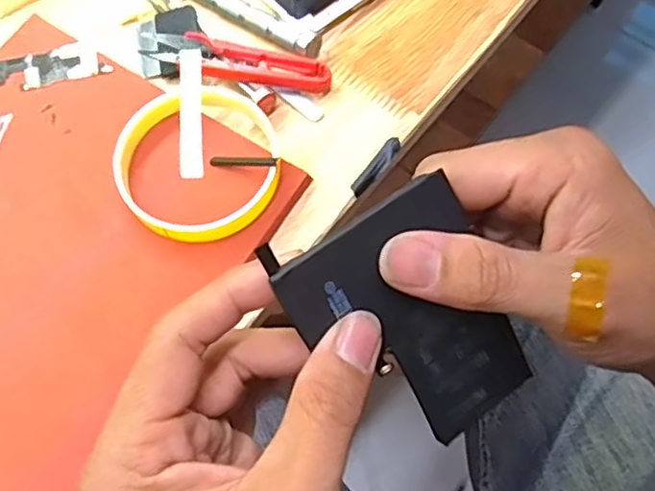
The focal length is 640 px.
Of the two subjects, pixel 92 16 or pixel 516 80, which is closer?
pixel 92 16

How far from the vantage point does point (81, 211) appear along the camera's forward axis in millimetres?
331

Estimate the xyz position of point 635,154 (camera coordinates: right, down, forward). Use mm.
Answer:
(551, -162, 1140)

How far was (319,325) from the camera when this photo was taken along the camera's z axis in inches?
7.82

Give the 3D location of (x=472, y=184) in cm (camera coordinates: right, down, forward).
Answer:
(4.7, -2.0, 20.9)

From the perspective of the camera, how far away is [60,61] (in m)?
0.360

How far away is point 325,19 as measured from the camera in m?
0.374

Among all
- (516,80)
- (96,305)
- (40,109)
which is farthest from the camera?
(516,80)

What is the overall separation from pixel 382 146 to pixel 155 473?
8.86 inches

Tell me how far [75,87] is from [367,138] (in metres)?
0.165

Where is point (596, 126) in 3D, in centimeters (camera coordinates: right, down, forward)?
(47.6, -21.1, 112.6)

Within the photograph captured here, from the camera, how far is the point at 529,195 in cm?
20.7

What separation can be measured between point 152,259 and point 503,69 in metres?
0.826

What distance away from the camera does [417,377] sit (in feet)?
0.716

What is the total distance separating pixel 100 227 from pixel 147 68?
0.319ft

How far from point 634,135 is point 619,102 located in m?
0.067

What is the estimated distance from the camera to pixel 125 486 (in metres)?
0.169

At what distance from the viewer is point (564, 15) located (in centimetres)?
104.7

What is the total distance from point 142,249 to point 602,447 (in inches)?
13.84

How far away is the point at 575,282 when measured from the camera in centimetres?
19.1

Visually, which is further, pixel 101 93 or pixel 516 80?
pixel 516 80

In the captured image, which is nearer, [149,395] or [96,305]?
[149,395]

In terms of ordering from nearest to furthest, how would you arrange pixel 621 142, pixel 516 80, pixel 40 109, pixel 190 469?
pixel 190 469 → pixel 40 109 → pixel 516 80 → pixel 621 142
